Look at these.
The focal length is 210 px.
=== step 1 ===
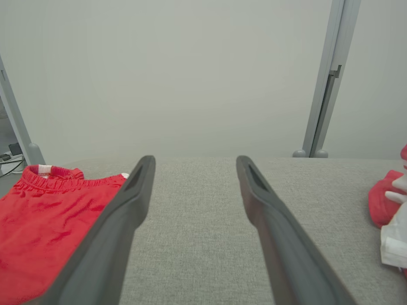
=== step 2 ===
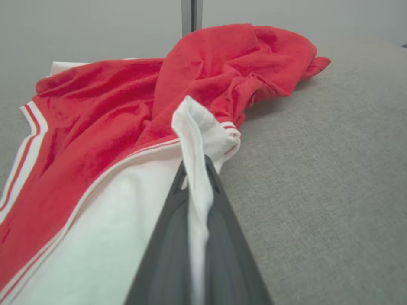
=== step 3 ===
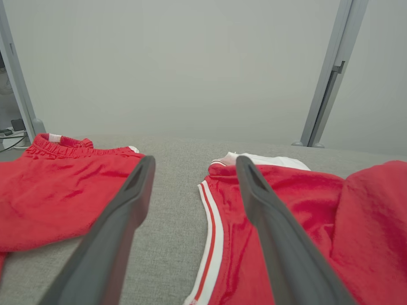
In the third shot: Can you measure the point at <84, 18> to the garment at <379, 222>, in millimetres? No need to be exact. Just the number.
795
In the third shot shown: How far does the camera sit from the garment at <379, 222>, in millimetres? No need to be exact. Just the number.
189
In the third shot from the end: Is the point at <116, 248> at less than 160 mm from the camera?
Yes.
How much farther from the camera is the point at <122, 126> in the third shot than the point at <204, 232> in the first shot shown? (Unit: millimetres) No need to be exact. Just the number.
518
